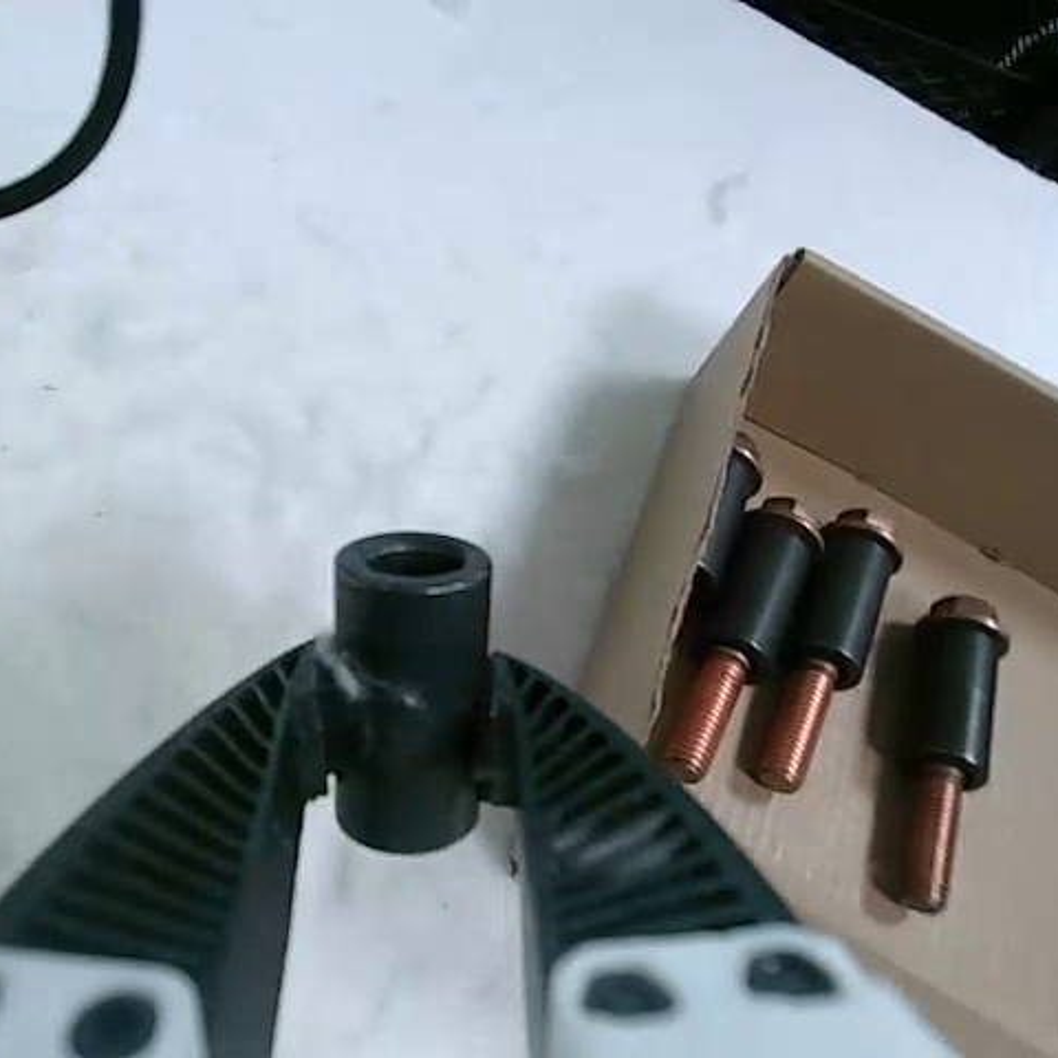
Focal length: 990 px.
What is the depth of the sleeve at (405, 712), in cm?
13.6
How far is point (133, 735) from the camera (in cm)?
17.6
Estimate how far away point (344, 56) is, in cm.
29.3
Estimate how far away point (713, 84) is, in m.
0.341
